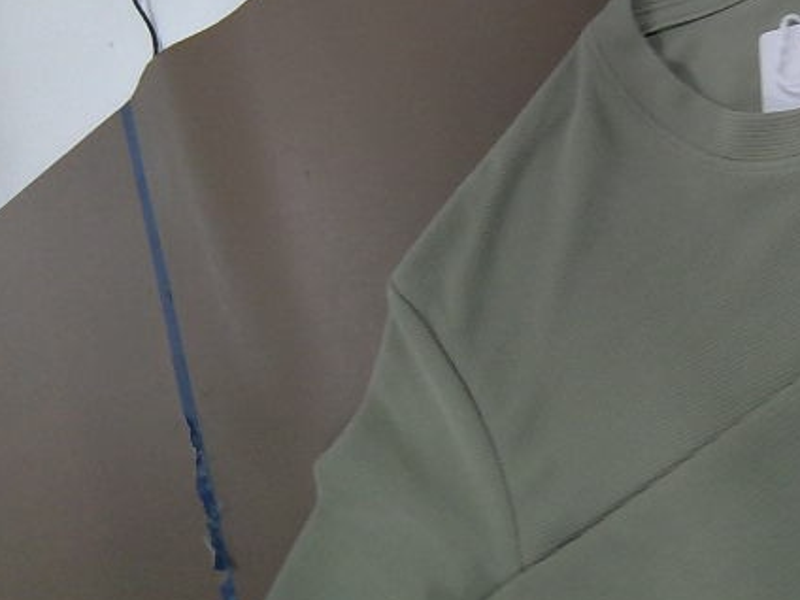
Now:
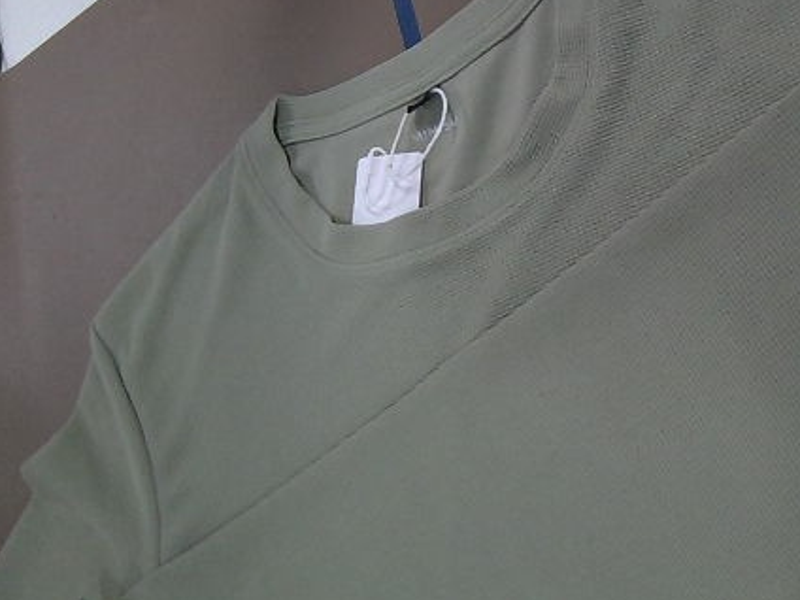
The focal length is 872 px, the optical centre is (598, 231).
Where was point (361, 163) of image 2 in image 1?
[766, 38]
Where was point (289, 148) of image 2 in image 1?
[653, 37]
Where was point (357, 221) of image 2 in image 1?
[773, 108]
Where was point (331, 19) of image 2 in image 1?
out of view
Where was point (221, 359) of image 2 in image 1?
[584, 303]
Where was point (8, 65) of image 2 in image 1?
[168, 47]
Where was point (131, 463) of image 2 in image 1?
[462, 446]
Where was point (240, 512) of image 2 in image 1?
[639, 489]
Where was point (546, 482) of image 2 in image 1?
out of view
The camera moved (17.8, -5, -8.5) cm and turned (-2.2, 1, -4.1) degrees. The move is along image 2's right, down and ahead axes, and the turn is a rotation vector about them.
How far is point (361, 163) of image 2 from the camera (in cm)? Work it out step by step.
In image 1: (766, 38)
Lens distortion: small
Corrected for the turn = (766, 38) rotated by (2.2, -1, 4.1) degrees = (766, 15)
Disparity in x = 766 - 361 = 405 px
Pixels from centre = 766 - 598 = 168 px
Depth = (focal length * move right - pixels from centre * move ahead) / disparity = (872 * 17.8 - 168 * (-8.5)) / 405 = (15521.6 - (-1428)) / 405 = 16949.6 / 405 = 41.9 cm
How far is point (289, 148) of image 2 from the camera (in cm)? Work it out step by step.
In image 1: (653, 37)
Lens distortion: small
Corrected for the turn = (653, 37) rotated by (2.2, -1, 4.1) degrees = (653, 6)
Disparity in x = 653 - 289 = 364 px
Pixels from centre = 653 - 598 = 55 px
Depth = (focal length * move right - pixels from centre * move ahead) / disparity = (872 * 17.8 - 55 * (-8.5)) / 364 = (15521.6 - (-467.5)) / 364 = 15989.1 / 364 = 43.9 cm
